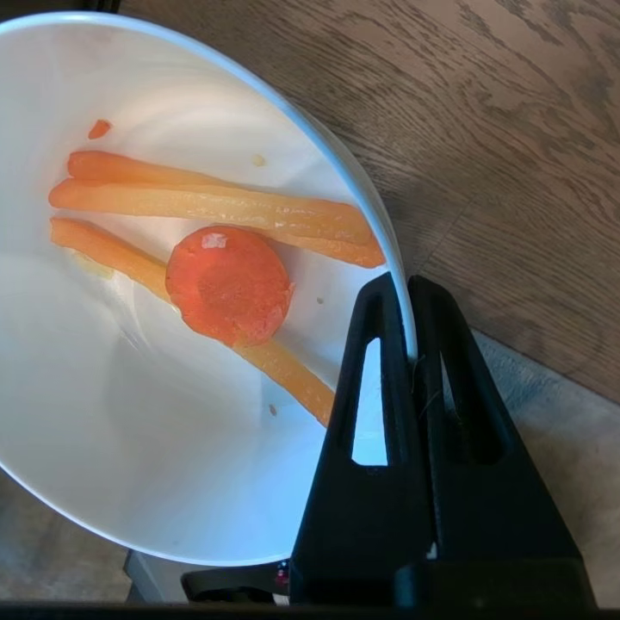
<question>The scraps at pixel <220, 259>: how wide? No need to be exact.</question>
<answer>3 cm.</answer>
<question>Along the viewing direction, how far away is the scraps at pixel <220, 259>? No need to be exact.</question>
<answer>13 cm.</answer>
